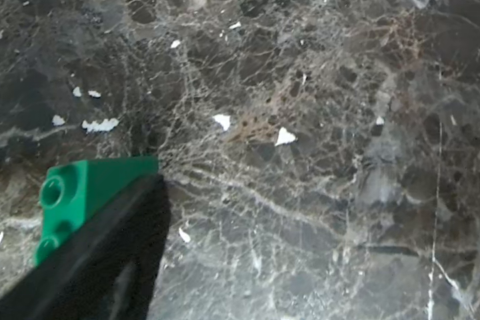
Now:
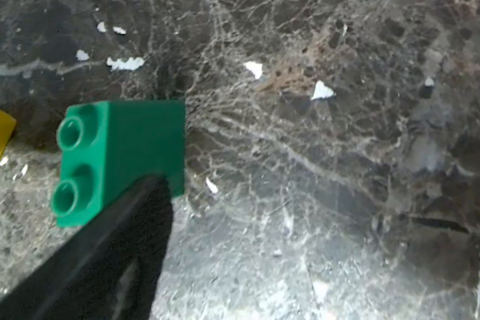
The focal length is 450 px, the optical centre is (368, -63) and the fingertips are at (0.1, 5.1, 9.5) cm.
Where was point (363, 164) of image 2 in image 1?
[323, 202]
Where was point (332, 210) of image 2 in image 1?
[296, 247]
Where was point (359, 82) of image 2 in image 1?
[317, 126]
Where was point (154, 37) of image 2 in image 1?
[128, 98]
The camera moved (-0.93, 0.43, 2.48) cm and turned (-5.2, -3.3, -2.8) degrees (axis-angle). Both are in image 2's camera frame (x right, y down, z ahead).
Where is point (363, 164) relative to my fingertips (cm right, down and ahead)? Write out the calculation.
In image 1: (323, 202)
Lens distortion: small
With the camera's turn undone = (323, 202) rotated by (5.2, 3.3, 2.8) degrees = (339, 147)
Disparity in x = 339 - 363 = -24 px
Pixels from centre = 339 - 368 = -29 px
Depth = (focal length * move right - pixels from centre * move ahead) / disparity = (450 * (-0.93) - (-29) * 2.48) / (-24) = (-418.5 - (-71.92)) / (-24) = -346.58 / (-24) = 14.4 cm
Right of the camera ≈ -0.2 cm
Down from the camera ≈ 6.8 cm
Offset = (right, down, depth) - fingertips = (-0.2, 6.8, 14.4) - (0.1, 5.1, 9.5) = (-0.3, 1.7, 4.9) cm
Between the fingers? no
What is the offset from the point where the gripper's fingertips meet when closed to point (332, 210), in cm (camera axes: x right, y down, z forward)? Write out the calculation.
In image 1: (296, 247)
Lens distortion: small, but non-square pixels can throw off triangulation
Depth ≈ 15.1 cm
Right of the camera ≈ -1.2 cm
Down from the camera ≈ 8.5 cm
Offset = (right, down, depth) - fingertips = (-1.2, 8.5, 15.1) - (0.1, 5.1, 9.5) = (-1.3, 3.4, 5.6) cm
Between the fingers? no
